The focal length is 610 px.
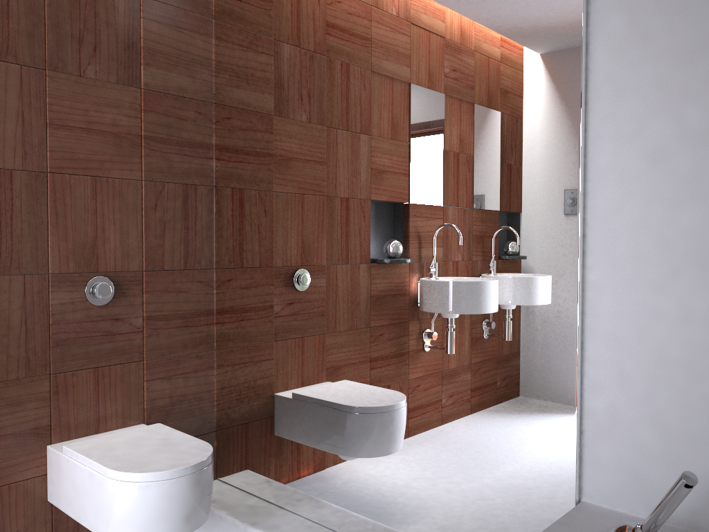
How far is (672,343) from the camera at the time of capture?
130 centimetres

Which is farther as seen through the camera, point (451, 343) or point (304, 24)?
point (304, 24)

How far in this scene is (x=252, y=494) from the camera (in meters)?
2.27

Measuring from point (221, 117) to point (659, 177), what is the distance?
5.19 feet

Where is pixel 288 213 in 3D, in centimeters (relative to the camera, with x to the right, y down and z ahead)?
(-22, -18, 208)

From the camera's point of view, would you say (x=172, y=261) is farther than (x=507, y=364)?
Yes

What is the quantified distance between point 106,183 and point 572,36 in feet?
4.94

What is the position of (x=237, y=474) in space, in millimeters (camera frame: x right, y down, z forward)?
(-439, 782, 2309)

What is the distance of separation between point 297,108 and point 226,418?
1186 millimetres

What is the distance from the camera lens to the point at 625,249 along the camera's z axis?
4.45 ft

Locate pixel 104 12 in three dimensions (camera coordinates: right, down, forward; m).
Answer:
(-0.83, -0.84, 2.04)

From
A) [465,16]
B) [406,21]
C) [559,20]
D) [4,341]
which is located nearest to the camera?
[559,20]

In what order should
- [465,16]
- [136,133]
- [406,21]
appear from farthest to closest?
[136,133] > [406,21] > [465,16]

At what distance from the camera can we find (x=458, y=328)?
1.63m

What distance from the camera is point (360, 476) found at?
1884 mm

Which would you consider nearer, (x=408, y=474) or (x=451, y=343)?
(x=451, y=343)

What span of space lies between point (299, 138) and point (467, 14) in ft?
2.26

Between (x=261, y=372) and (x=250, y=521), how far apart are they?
1.62ft

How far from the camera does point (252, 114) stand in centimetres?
220

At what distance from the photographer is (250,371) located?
2242 mm

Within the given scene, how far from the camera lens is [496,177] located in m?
1.54

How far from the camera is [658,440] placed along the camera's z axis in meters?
1.32

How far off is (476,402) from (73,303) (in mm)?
1309
